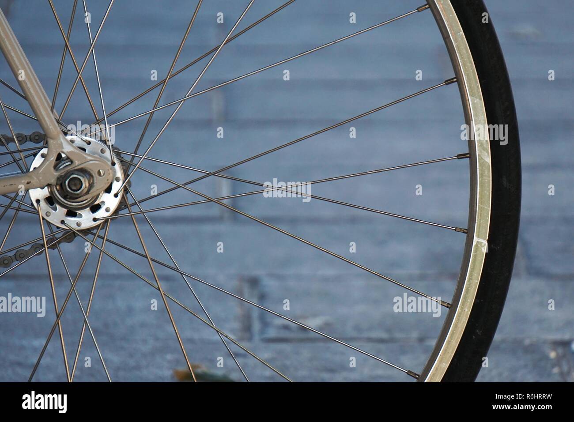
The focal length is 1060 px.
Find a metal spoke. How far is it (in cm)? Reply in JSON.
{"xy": [298, 192], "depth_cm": 81.0}
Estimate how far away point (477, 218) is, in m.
0.75
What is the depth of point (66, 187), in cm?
74.9
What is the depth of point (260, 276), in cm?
115.9
